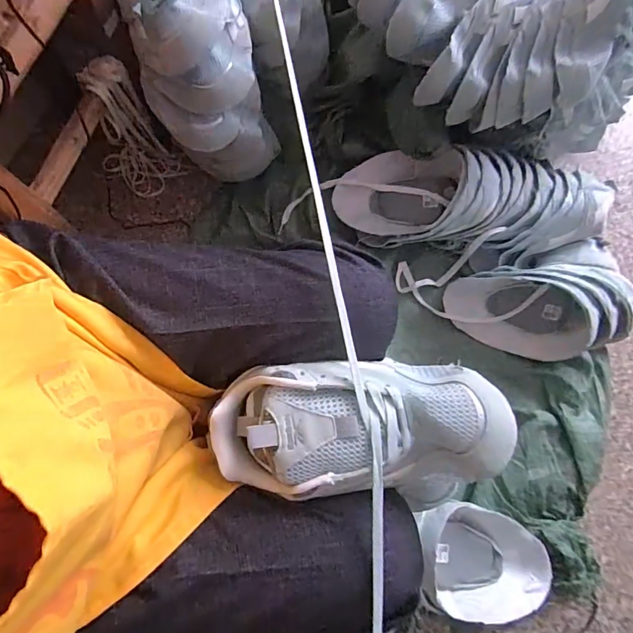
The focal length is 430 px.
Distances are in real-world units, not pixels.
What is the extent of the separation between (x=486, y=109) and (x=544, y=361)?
0.44m

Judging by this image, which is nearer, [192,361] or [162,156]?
[192,361]

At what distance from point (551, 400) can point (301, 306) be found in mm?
631

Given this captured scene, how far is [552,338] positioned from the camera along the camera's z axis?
0.79 m

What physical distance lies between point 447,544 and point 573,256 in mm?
515

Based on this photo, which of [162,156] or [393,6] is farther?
[162,156]

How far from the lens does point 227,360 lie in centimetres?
36.0

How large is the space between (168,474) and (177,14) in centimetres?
52.3

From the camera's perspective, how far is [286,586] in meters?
0.32

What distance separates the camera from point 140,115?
66.4 centimetres

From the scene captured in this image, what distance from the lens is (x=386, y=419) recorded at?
335 mm

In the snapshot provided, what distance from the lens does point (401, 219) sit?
0.79 metres

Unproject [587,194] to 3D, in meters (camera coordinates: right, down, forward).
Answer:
(0.447, -0.204, 0.752)

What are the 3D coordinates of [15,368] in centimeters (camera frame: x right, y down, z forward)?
(-16.5, 2.8, 22.8)

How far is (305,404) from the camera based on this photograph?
0.33 m

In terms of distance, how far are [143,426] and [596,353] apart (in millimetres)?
812

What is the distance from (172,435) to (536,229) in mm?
679

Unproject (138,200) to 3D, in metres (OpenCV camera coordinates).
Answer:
(-0.352, -0.229, 0.828)

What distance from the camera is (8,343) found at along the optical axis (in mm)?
227

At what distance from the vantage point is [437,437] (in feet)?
1.13

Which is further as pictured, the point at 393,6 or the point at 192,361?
the point at 393,6

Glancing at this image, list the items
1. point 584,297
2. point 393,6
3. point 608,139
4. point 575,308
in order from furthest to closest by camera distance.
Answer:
point 608,139 → point 575,308 → point 584,297 → point 393,6

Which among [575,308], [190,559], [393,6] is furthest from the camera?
[575,308]
